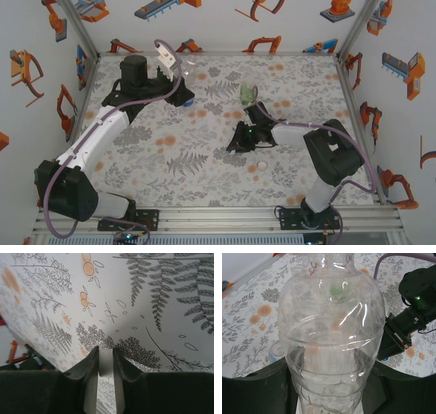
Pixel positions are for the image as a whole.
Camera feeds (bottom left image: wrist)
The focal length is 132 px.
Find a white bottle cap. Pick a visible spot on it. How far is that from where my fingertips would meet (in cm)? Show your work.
Where the fingertips would meet: pixel (106, 350), depth ≈ 14.9 cm
White bottle cap: pixel (106, 362), depth ≈ 13.7 cm
Forward = object depth − fingertip depth = 13.7 − 14.9 = -1.2 cm
Right of the fingertips ≈ 0.1 cm
Down from the fingertips ≈ 1.1 cm
Total distance = √(forward² + right² + down²) = √((-1.2)² + 0.1² + 1.1²) = 1.6 cm
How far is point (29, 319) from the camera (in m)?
0.312
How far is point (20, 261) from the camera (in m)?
0.182
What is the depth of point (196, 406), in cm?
2.9
